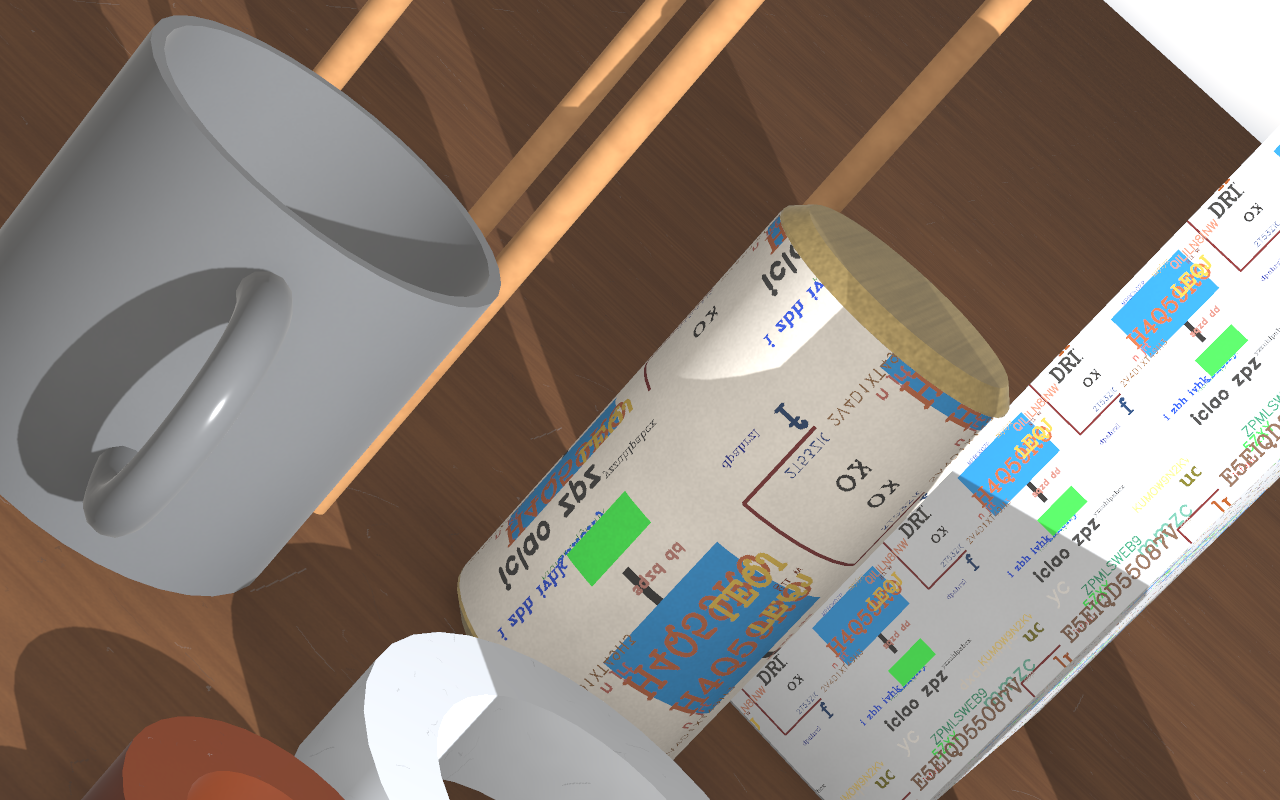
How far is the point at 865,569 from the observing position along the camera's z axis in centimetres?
58.3

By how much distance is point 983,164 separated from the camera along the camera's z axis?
1691 millimetres

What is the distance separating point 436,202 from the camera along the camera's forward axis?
0.486m

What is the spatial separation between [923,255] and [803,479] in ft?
2.577

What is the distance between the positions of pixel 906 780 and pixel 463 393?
0.526 ft

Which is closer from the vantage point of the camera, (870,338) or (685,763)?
(870,338)

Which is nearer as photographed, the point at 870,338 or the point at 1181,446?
the point at 870,338

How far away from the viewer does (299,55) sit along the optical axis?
2.521 ft

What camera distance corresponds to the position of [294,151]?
0.491 m

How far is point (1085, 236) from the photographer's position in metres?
1.773

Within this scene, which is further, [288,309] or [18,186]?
[18,186]

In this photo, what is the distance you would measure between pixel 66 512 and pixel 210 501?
2.7 cm

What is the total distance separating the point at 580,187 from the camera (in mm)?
490

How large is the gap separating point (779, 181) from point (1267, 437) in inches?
24.27

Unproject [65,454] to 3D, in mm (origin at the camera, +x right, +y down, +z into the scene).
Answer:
(-107, 10, 431)

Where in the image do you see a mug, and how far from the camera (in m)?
(169, 283), 0.419 m

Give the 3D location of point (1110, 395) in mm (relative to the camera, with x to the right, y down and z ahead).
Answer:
(113, -1, 558)

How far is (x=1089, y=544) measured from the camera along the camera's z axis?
1.845 ft
